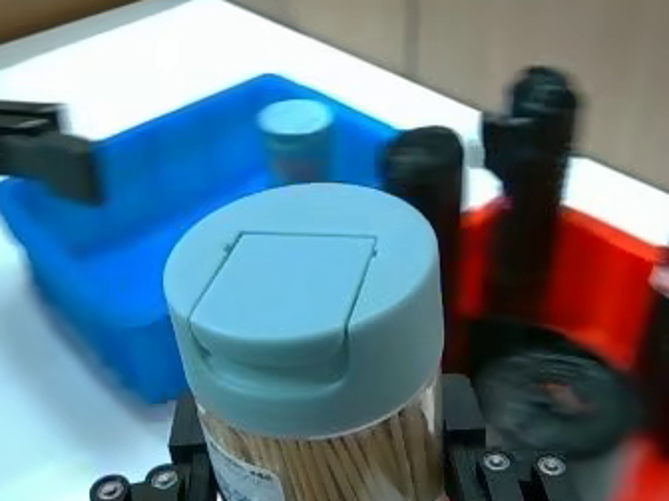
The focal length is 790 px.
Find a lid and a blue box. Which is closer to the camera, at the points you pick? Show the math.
Lid: at (303, 285), depth ≈ 11.9 cm
Blue box: at (194, 160), depth ≈ 58.2 cm
Comparison: 11.9 < 58.2
Closer to the camera: lid
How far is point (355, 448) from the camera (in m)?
0.12
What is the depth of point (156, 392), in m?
0.43
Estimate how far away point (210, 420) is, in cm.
12.8
